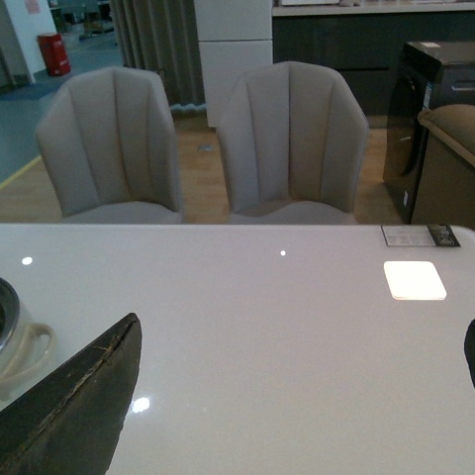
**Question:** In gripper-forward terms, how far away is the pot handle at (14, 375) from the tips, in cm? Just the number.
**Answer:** 16.7

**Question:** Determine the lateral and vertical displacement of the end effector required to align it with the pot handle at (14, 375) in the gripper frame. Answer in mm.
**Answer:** left 239, then down 210

